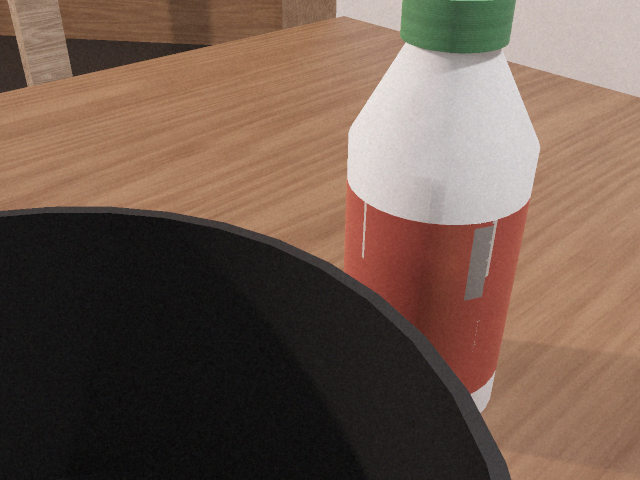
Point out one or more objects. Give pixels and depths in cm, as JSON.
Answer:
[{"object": "bottle", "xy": [444, 182], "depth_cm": 17.8}]

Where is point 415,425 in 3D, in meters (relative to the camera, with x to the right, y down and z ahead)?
(0.018, 0.035, 0.126)

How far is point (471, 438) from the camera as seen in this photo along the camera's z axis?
0.104m

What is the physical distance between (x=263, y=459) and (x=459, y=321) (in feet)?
0.233

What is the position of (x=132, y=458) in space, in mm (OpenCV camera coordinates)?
(-57, 67, 204)

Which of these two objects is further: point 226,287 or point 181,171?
point 181,171

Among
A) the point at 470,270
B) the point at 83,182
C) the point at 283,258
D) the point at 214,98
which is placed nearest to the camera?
the point at 283,258

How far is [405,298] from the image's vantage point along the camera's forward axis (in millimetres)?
201

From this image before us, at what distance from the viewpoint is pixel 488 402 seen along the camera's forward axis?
0.792ft

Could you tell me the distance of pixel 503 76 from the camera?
7.11 inches

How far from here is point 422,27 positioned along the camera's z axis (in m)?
0.173

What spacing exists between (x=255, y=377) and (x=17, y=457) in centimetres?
8.0

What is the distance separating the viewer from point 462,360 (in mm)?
213

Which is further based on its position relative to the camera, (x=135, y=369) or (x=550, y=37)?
(x=550, y=37)

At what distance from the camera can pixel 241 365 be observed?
0.173 m

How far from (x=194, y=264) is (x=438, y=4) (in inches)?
3.51

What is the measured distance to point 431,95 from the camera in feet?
0.581

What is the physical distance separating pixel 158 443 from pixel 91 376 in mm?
31
